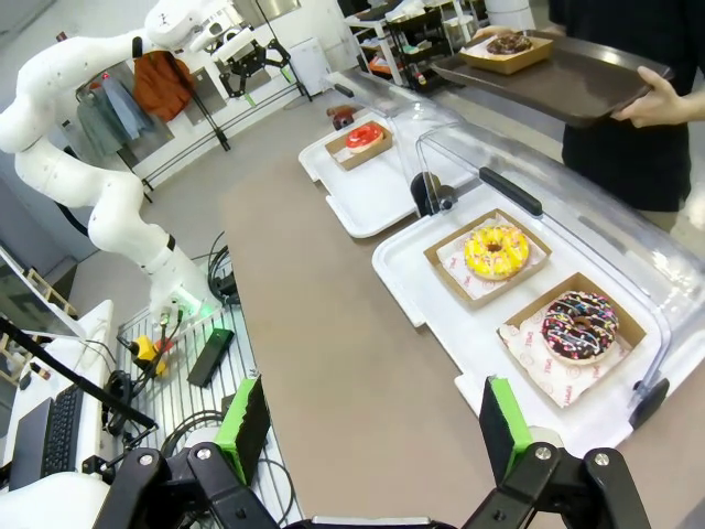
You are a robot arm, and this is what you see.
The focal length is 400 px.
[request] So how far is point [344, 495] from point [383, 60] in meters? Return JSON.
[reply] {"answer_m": 3.176}
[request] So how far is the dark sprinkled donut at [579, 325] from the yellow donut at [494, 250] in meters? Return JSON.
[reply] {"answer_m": 0.181}
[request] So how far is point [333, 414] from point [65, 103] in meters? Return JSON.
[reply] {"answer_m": 3.919}
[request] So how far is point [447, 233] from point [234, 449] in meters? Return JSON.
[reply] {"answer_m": 0.565}
